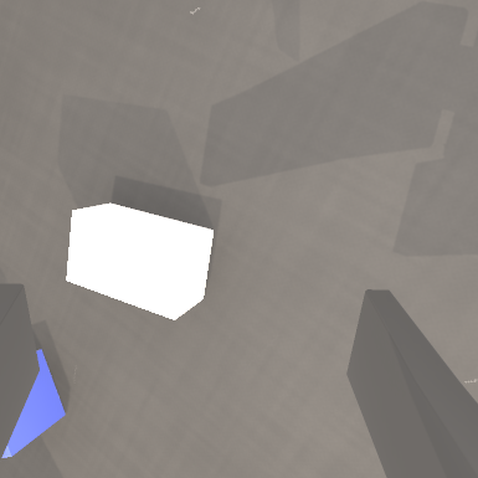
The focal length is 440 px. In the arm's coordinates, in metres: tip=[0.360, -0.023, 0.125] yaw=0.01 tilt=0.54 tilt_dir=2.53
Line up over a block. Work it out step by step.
Block: pixel (139, 257)
Where the gripper would land: (274, 264)
Gap right in the image ≈ -0.038 m
Gap up in the image ≈ 0.002 m
Image right, in the arm's axes = (cos(yaw), sin(yaw)) = (cos(0.01), sin(0.01)) = (1.000, 0.010)
Image up, in the arm's axes = (-sin(yaw), cos(yaw)) = (-0.010, 1.000)
Move = gap right × image right + gap up × image up = -0.038 × (1.000, 0.010) + 0.002 × (-0.010, 1.000) = (-0.038, 0.002) m
New position = tip + move = (0.360, -0.023) + (-0.038, 0.002) = (0.322, -0.021) m
Distance to move = √((-0.038)² + 0.002²) = 0.038 m
Already lined up (within 0.02 m)? 0.038 ≥ 0.02, so no
